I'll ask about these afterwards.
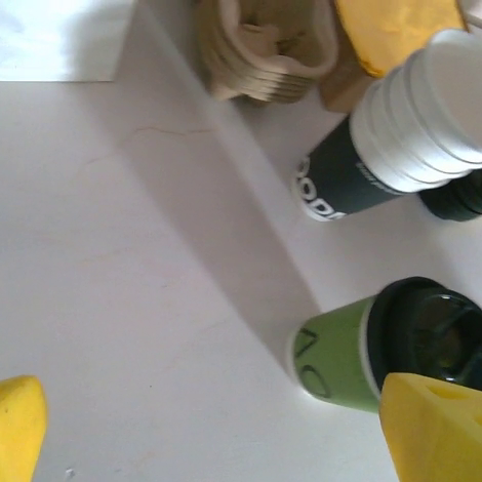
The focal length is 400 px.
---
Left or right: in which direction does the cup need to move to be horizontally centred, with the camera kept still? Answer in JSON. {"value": "left"}
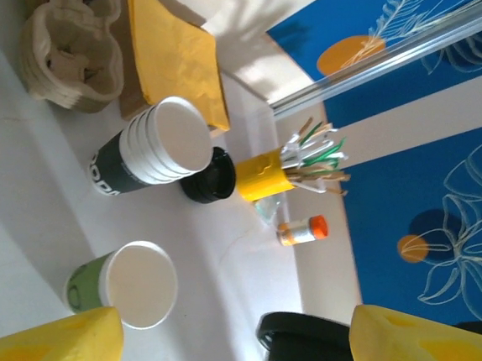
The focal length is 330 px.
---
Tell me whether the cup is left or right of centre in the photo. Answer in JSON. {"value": "left"}
